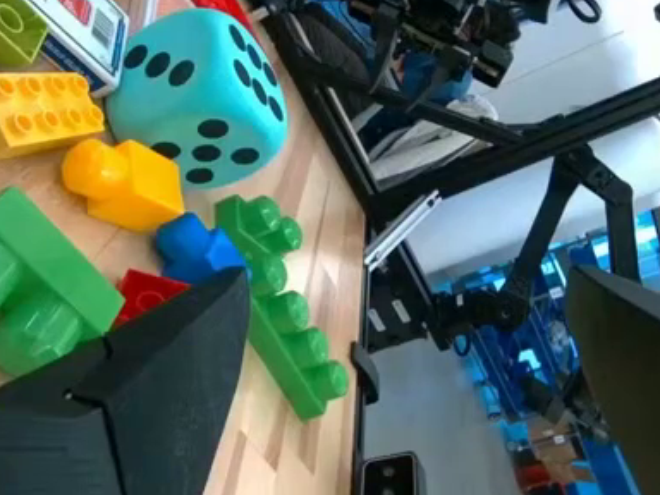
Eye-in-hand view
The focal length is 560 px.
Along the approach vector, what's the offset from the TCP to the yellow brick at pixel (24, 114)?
13.0 cm

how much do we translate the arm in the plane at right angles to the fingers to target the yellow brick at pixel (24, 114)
Left by 15.3 cm, up by 0.8 cm

